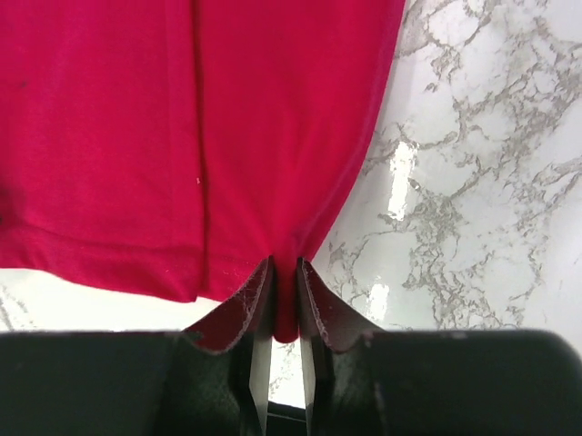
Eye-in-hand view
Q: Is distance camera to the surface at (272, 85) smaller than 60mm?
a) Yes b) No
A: b)
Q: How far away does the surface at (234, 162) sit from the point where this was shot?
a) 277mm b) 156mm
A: b)
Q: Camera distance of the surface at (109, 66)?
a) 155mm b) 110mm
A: a)
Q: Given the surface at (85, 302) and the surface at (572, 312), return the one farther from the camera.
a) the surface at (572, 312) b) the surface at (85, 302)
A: b)
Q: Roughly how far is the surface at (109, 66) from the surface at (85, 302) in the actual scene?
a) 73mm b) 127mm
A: b)
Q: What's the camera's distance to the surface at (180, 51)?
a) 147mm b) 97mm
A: a)
